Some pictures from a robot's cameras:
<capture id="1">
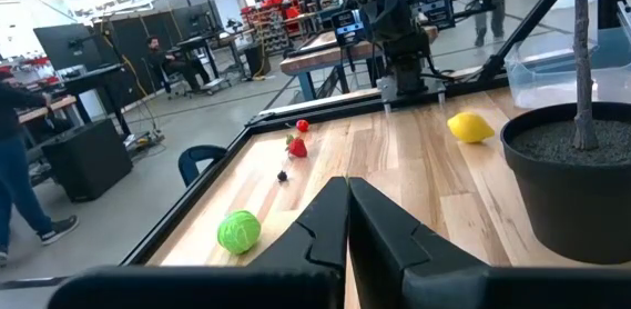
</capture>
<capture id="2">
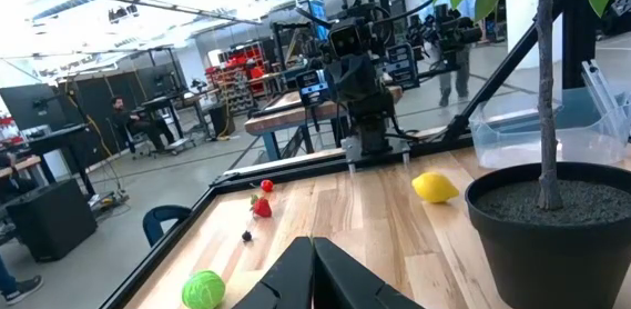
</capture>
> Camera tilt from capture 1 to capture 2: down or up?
up
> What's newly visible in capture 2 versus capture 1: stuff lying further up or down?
up
